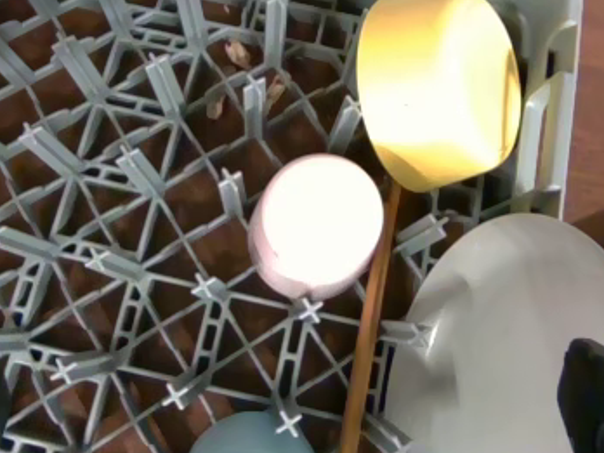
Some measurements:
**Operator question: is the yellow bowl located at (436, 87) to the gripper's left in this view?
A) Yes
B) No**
B

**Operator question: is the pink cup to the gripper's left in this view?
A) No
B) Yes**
A

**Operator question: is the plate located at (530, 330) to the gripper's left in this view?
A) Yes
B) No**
B

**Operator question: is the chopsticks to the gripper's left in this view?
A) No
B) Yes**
A

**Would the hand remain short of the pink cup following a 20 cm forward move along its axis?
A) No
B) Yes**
A

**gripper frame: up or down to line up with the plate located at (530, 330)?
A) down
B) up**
A

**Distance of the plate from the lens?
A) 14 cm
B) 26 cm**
B

